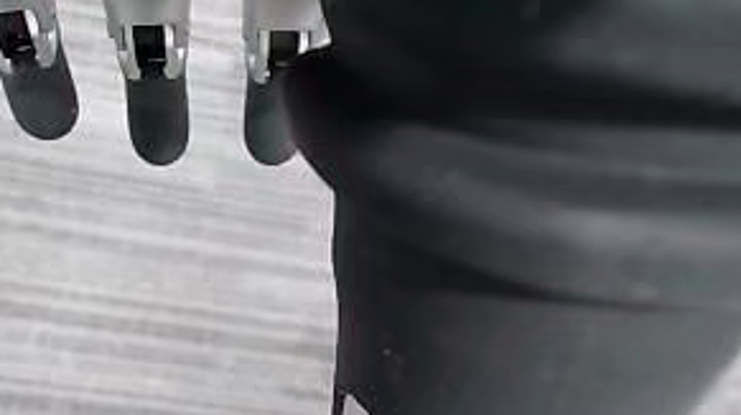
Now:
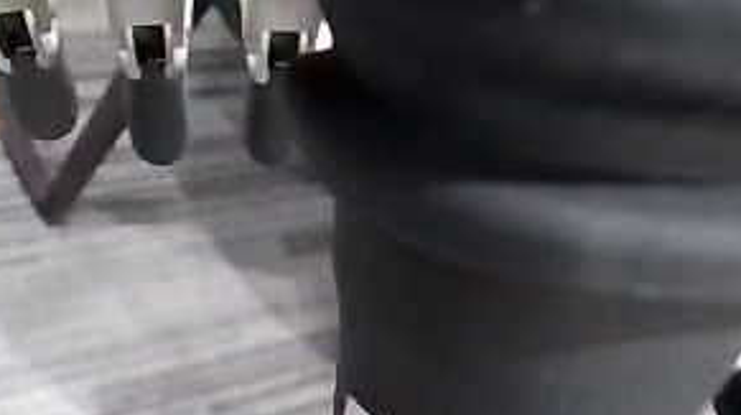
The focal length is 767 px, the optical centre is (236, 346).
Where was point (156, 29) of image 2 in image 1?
on the gripper
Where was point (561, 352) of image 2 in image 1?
on the gripper
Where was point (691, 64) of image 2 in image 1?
on the gripper
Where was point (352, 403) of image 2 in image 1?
on the gripper
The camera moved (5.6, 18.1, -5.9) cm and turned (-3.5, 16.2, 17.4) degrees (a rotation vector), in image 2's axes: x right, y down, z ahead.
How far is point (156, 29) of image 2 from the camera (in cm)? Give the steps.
Match in image 1: it moves with the camera, so can't triangulate
Depth ≈ 18.0 cm
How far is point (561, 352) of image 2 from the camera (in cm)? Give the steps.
Match in image 1: it moves with the camera, so can't triangulate
Depth ≈ 6.3 cm
